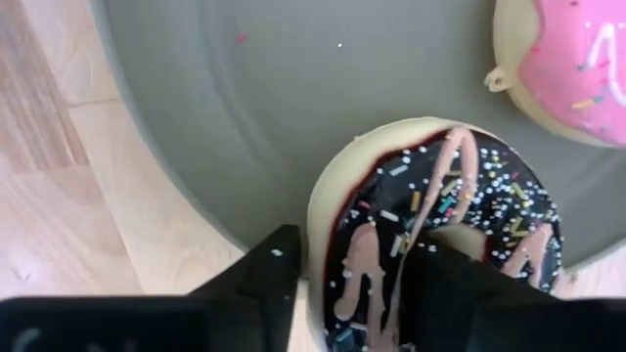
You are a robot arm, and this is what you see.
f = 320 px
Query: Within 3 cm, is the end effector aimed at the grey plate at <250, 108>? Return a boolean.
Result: false
